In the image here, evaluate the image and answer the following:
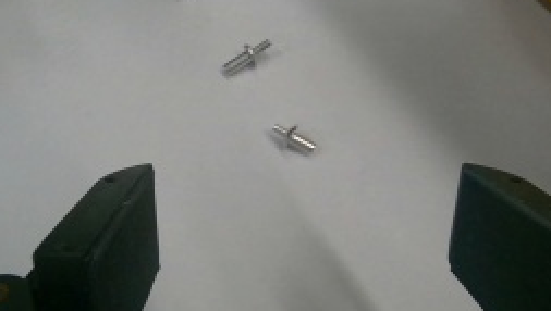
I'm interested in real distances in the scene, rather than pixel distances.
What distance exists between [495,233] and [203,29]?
15.1 centimetres

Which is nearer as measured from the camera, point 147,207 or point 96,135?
point 147,207

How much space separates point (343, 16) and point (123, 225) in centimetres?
15.6

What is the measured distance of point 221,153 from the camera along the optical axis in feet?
0.569

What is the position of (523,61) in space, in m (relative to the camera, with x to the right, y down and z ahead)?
(0.099, -0.037, 0.193)

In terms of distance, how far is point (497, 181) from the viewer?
90 mm

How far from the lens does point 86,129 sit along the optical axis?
0.178 metres

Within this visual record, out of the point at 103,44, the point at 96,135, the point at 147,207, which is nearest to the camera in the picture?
the point at 147,207

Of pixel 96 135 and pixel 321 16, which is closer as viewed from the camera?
pixel 96 135

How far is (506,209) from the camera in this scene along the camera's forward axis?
84 mm

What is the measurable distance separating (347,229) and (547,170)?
76mm

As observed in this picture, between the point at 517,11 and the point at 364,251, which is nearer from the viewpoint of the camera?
the point at 364,251

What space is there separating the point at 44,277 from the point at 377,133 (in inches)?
5.33

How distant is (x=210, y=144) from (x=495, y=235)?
11.1 centimetres

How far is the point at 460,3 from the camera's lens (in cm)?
20.8

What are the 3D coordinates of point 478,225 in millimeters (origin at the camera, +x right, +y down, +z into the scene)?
(39, 14, 92)

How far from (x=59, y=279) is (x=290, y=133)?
115 millimetres

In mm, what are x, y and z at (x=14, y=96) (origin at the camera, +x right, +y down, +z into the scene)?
(-104, -23, 185)

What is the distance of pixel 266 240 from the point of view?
0.158 metres

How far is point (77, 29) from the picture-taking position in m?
0.202

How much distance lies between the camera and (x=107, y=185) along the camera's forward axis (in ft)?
0.281

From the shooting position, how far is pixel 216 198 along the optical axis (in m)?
0.165

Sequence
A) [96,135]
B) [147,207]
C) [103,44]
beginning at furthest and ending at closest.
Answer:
[103,44]
[96,135]
[147,207]
